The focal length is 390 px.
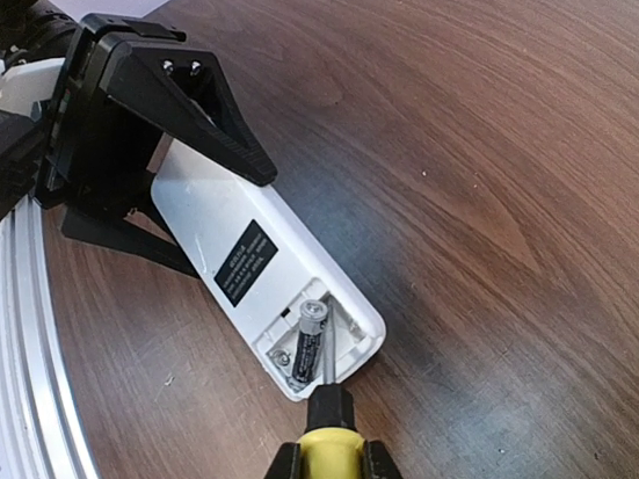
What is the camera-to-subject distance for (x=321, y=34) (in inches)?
12.97

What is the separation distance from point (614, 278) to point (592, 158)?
0.267 ft

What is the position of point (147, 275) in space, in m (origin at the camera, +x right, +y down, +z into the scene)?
(-0.114, 0.023, 0.244)

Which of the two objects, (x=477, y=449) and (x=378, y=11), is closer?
(x=477, y=449)

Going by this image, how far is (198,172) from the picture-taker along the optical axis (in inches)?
6.50

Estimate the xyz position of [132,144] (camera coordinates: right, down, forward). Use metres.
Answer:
(-0.092, -0.047, 0.175)

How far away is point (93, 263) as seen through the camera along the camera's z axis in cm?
26.5

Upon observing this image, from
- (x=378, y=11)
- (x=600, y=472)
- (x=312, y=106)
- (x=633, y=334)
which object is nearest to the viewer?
(x=600, y=472)

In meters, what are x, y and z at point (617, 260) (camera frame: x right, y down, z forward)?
(0.159, 0.010, 0.168)

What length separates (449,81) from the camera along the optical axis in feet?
0.852

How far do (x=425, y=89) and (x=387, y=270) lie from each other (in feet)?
0.465

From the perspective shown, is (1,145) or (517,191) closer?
(1,145)

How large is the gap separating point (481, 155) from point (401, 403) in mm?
150

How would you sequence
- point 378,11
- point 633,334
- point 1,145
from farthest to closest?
point 378,11
point 633,334
point 1,145

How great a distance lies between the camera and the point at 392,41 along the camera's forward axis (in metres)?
0.299

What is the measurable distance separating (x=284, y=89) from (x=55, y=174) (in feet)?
0.631

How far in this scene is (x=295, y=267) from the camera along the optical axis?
0.144 m

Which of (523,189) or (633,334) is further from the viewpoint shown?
(523,189)

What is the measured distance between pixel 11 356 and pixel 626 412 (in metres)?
0.413

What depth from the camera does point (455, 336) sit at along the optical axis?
0.577 ft

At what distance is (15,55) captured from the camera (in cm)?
14.3

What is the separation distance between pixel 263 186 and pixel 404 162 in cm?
11.0

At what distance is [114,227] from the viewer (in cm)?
17.0
